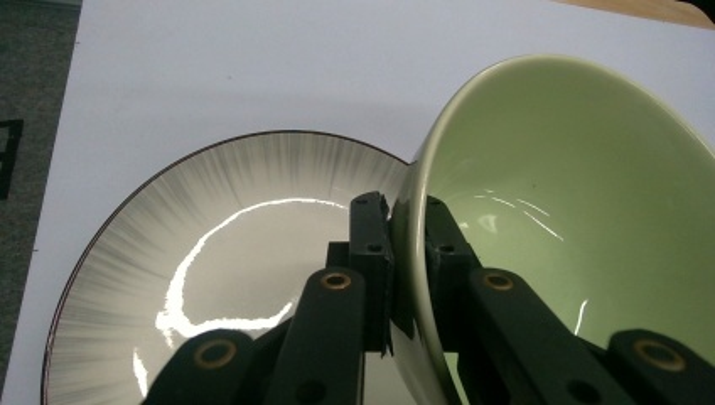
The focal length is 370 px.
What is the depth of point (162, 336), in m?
0.147
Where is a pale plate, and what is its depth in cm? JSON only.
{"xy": [201, 257], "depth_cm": 16.5}
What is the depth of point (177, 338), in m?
0.149
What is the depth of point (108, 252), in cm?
13.8
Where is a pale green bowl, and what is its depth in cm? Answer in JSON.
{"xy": [567, 167], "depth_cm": 12.6}
